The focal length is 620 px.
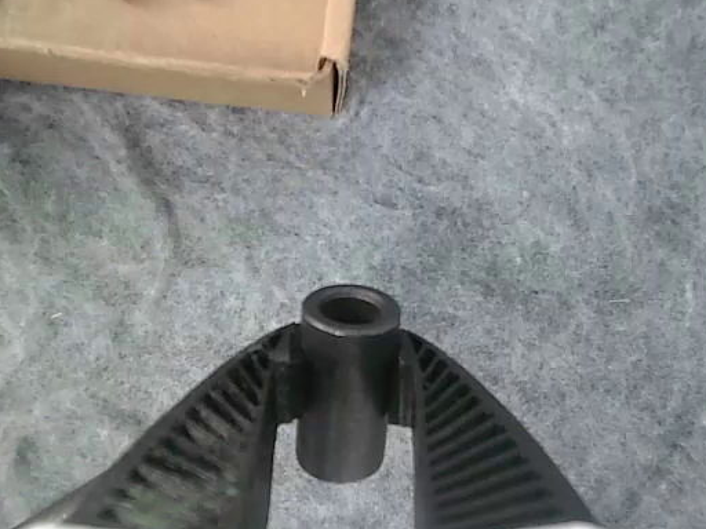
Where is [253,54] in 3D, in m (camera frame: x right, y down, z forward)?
(-0.027, -0.058, 0.171)

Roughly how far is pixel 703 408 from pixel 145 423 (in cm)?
14.8

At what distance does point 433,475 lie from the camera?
9.3 centimetres

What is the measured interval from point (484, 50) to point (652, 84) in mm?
48

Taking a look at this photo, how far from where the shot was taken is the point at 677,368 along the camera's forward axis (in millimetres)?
165

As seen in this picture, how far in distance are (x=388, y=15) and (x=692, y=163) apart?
9.5 cm

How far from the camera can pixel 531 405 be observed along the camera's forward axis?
16.5 centimetres

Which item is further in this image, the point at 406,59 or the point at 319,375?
the point at 406,59

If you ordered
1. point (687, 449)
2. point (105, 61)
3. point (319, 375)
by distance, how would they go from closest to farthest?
point (319, 375)
point (105, 61)
point (687, 449)

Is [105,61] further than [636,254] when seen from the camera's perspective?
No

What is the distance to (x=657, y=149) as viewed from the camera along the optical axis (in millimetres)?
169

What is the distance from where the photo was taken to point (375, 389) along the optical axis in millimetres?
123

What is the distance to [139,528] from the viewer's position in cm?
7.9

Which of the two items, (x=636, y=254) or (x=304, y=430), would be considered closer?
(x=304, y=430)

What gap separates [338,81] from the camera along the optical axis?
14.4cm

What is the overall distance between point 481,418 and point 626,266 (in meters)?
0.087

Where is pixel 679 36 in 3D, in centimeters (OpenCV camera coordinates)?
(9.3, -6.5, 17.1)

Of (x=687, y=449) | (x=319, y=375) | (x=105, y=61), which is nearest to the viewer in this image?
(x=319, y=375)

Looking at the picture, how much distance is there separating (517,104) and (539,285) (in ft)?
0.168

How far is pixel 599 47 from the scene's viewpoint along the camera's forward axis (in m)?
0.171

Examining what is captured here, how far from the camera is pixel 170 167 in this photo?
0.171 metres

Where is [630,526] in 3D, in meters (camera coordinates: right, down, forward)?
(0.073, 0.069, 0.162)

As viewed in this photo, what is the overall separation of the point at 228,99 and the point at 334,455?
0.095 metres
